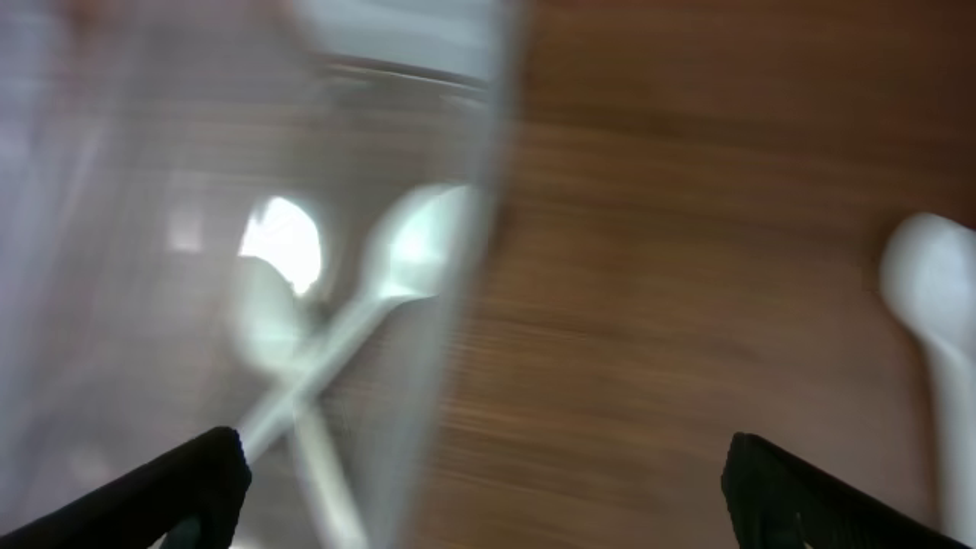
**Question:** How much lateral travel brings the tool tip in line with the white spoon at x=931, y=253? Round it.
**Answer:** 7 in to the right

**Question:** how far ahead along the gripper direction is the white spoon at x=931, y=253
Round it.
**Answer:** 5 in

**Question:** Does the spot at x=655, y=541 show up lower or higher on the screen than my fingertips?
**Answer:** lower

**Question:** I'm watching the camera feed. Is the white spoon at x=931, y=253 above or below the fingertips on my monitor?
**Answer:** above

